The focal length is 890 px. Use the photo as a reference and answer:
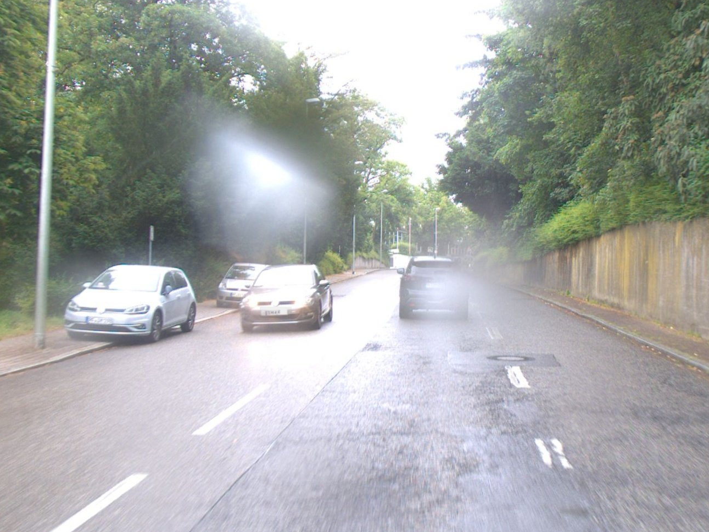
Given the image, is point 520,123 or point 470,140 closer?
point 520,123

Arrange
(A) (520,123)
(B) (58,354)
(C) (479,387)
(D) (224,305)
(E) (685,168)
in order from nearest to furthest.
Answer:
(C) (479,387), (B) (58,354), (E) (685,168), (D) (224,305), (A) (520,123)

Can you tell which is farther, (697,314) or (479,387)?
(697,314)

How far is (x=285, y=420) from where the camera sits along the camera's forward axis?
846 cm

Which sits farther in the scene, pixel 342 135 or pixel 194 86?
pixel 342 135

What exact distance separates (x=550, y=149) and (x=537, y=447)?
35.7 meters

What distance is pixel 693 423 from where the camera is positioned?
8.36 metres

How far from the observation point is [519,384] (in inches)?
432

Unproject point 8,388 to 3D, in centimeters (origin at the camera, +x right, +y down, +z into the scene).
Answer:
(-434, 146, 1160)

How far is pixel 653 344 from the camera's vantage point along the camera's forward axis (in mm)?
16369

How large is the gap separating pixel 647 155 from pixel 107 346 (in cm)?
1277

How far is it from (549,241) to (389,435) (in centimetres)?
3562

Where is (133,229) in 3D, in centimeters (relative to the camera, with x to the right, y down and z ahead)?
(-727, -115, 2998)

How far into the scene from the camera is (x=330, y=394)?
32.9ft

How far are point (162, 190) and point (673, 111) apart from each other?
17658 millimetres

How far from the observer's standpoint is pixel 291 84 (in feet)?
177

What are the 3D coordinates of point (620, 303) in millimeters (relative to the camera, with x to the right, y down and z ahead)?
(7996, 1063, 26129)

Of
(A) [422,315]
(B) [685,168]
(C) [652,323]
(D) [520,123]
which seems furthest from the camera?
(D) [520,123]

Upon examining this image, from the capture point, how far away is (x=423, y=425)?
8.14 metres

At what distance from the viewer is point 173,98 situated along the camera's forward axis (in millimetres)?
30694

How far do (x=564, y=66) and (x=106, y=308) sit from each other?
12161 mm

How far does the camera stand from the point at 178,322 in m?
19.9

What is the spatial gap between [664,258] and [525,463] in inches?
609
